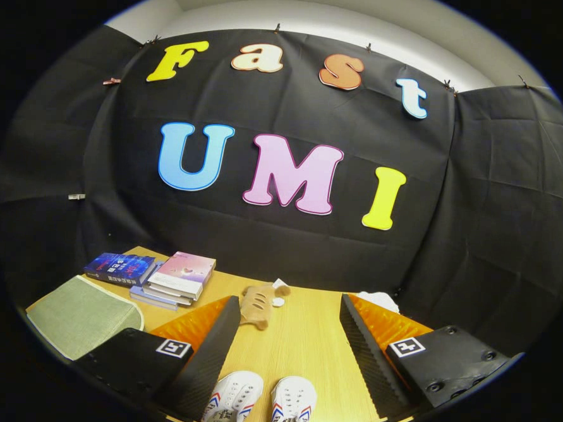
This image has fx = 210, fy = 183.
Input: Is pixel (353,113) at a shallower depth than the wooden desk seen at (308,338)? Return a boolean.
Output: False
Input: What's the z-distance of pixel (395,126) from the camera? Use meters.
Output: The camera is 0.812 m from pixel (395,126).
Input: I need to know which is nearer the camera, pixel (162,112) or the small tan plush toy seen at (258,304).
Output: It looks like the small tan plush toy seen at (258,304) is nearer.
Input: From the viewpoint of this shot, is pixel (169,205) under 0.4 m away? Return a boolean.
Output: False
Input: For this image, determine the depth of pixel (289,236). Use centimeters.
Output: Its depth is about 84.8 cm.
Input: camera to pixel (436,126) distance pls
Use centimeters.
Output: The camera is 81.2 cm from pixel (436,126).
